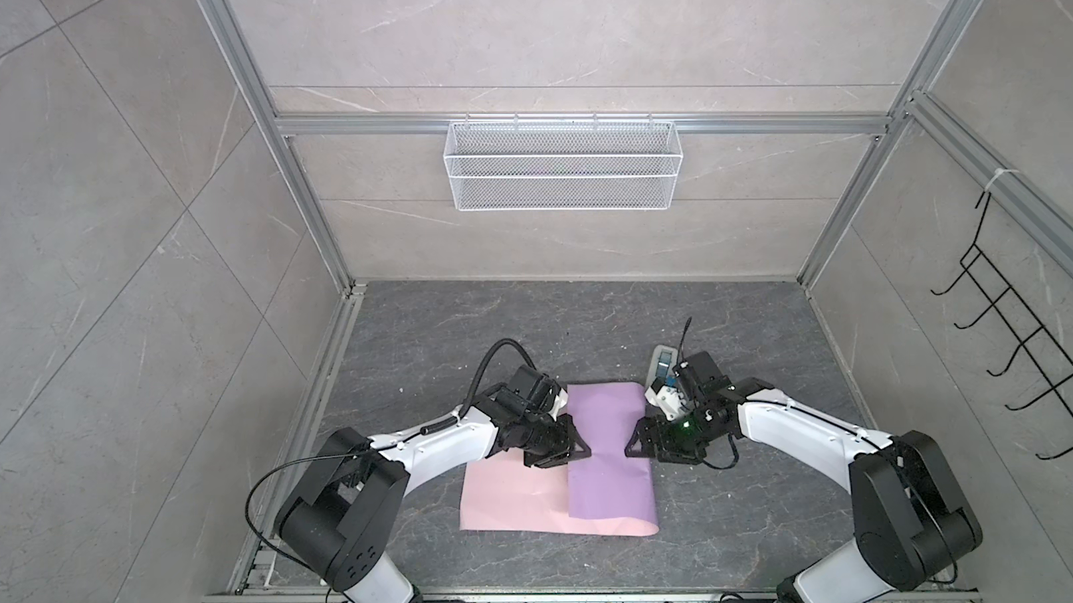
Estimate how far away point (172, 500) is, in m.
0.719
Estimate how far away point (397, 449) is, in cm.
50.7
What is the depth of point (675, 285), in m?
1.221
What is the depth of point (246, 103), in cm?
87.6
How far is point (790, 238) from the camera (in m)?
1.175
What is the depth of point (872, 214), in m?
1.035
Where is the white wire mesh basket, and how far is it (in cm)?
(486, 174), 95.2 cm
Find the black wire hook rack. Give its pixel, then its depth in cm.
(1064, 401), 64.1 cm
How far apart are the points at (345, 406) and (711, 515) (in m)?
0.749
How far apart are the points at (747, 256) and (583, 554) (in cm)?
80.8
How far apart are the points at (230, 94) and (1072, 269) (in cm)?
128.1
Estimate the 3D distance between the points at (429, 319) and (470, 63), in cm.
56.3
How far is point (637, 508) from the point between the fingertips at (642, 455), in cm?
10.4
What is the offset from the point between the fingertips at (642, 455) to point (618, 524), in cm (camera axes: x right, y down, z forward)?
-4.8, 11.4, -2.7
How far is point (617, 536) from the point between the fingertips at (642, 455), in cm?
14.5
